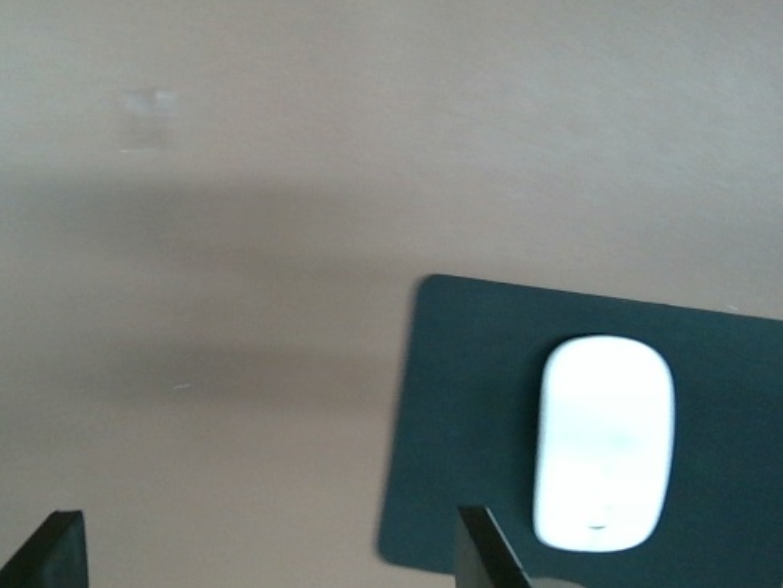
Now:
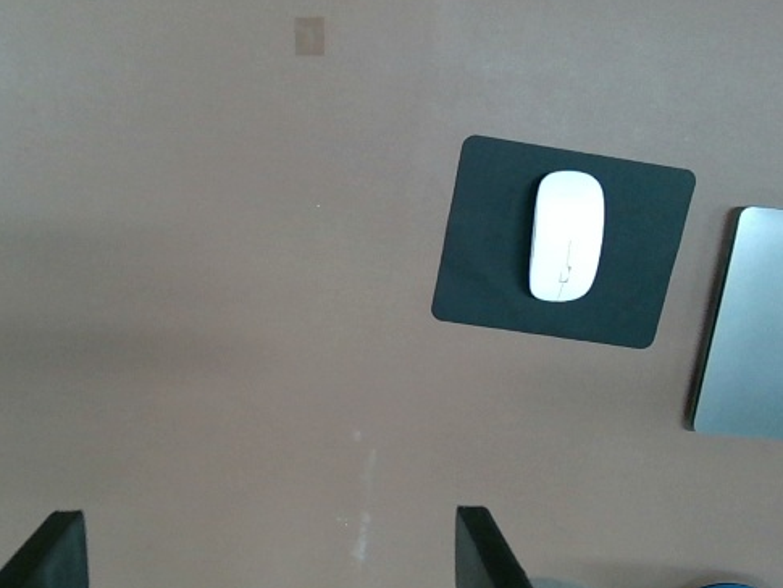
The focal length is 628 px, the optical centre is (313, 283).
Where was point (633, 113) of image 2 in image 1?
[729, 232]
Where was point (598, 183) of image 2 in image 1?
[659, 356]
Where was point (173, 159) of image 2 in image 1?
out of view
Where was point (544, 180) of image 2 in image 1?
[560, 352]
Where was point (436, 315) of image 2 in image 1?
[384, 557]
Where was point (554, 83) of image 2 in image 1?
[577, 182]
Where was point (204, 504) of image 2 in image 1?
out of view
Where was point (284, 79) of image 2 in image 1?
[116, 189]
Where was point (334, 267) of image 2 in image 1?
[215, 478]
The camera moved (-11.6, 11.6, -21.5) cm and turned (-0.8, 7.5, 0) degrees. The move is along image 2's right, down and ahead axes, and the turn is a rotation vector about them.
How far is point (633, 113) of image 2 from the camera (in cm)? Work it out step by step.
Match in image 1: (729, 232)
Lens distortion: small
With the camera's turn undone = (729, 232) rotated by (0.8, -7.5, 0) degrees = (620, 227)
Shift in y = 227 - 113 = 114 px
Pixels from centre = 227 - 283 = -56 px
Depth = (focal length * move down - pixels from centre * move ahead) / shift = (628 * 11.6 - (-56) * (-21.5)) / 114 = (7284.8 - 1204) / 114 = 6080.8 / 114 = 53.3 cm
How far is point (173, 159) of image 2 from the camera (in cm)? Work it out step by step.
Match in image 1: out of view, so can't triangulate
Estimated depth ≈ 52.6 cm
